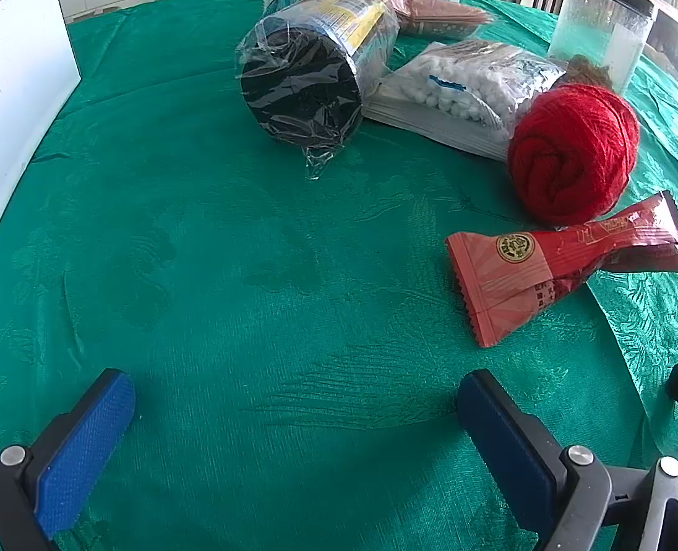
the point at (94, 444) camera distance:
7.5 cm
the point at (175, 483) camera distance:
9.0 cm
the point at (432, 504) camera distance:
9.4 cm
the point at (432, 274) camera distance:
14.0 cm
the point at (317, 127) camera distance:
16.3 cm
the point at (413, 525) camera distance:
9.0 cm
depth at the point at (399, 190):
16.5 cm
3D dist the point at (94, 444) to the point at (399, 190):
14.9 cm
